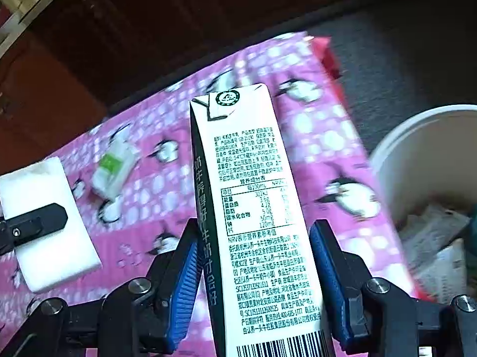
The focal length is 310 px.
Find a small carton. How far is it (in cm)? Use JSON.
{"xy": [273, 340], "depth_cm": 8.0}
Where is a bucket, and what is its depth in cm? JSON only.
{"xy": [467, 153], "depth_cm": 35.5}
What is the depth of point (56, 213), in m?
0.171
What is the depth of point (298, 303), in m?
0.086
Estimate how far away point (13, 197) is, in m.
0.165
